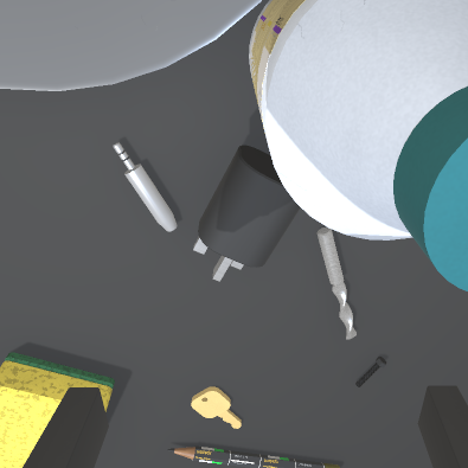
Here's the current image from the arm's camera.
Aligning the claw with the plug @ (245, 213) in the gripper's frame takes 0 inches to the left and 1 inch up.
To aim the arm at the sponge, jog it 6 inches to the left and 4 inches down.
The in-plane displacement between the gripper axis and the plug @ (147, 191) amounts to 2 inches to the left and 1 inch up.
